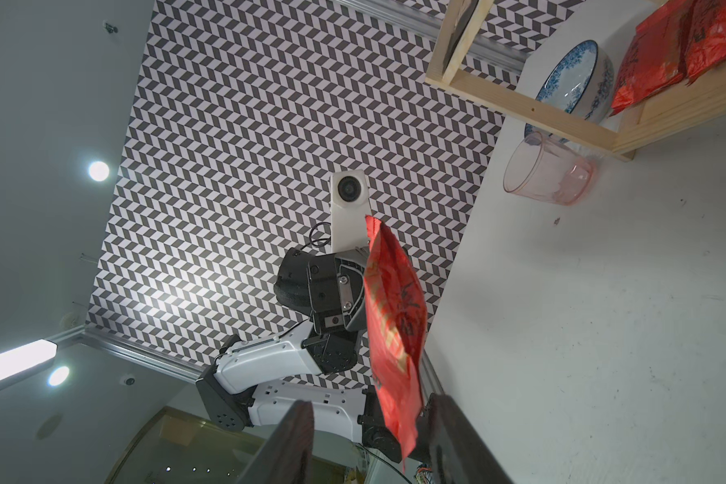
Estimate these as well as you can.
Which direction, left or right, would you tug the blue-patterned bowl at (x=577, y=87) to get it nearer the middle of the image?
left
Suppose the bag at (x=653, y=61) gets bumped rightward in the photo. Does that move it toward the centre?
no
